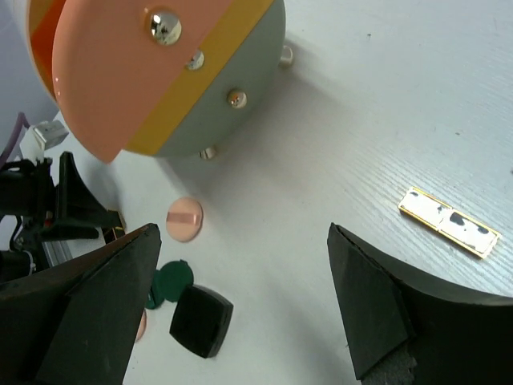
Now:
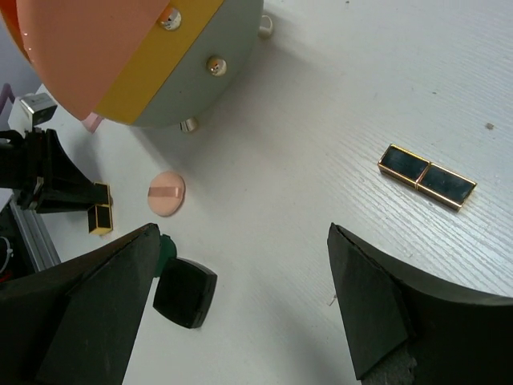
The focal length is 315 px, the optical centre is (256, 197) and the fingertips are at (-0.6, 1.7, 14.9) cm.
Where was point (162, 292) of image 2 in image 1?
[179, 319]
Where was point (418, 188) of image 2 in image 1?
[439, 232]
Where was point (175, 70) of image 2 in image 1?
[197, 105]
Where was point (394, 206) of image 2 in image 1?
[414, 249]
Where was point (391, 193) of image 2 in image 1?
[411, 235]
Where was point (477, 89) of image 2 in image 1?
[502, 132]
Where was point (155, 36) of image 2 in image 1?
[179, 76]
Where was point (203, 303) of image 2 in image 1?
[219, 334]
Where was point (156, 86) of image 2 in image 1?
[178, 121]
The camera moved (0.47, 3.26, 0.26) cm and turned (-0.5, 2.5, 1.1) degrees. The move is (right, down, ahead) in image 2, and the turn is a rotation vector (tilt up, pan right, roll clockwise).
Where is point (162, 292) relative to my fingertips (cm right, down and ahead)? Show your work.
Match in image 1: (179, 319)
Lens distortion: small
With the camera's turn undone = (179, 319) rotated by (0.5, -2.5, -1.1) degrees = (167, 319)
Parallax in y = 319 - 292 = 27 px
Pixels from centre = 319 - 197 = 122 px
Depth = (focal length × move down - pixels from centre × move ahead) / parallax = (315 × 3.26 - 122 × 0.26) / 27 = (1026.9 - 31.72) / 27 = 995.18 / 27 = 36.9 cm
Right of the camera ≈ -11.2 cm
Down from the camera ≈ 11.2 cm
Offset = (right, down, depth) - fingertips = (-11.2, 11.2, 36.9) - (-0.6, 1.7, 14.9) = (-10.6, 9.5, 22.0) cm
Between the fingers? no
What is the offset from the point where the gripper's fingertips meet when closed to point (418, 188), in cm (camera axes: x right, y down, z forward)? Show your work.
Match in image 1: (439, 232)
Lens distortion: small
With the camera's turn undone = (439, 232) rotated by (0.5, -2.5, -1.1) degrees = (422, 225)
Parallax in y = 225 - 188 = 37 px
Pixels from centre = 225 - 197 = 28 px
Depth = (focal length × move down - pixels from centre × move ahead) / parallax = (315 × 3.26 - 28 × 0.26) / 37 = (1026.9 - 7.28) / 37 = 1019.62 / 37 = 27.6 cm
Right of the camera = (x - centre x) × depth / focal length = (418 - 256) × 27.6 / 315 = 14.2 cm
Down from the camera = (y - centre y) × depth / focal length = (188 - 197) × 27.6 / 315 = -0.8 cm
Offset = (right, down, depth) - fingertips = (14.2, -0.8, 27.6) - (-0.6, 1.7, 14.9) = (14.8, -2.5, 12.7) cm
Between the fingers? no
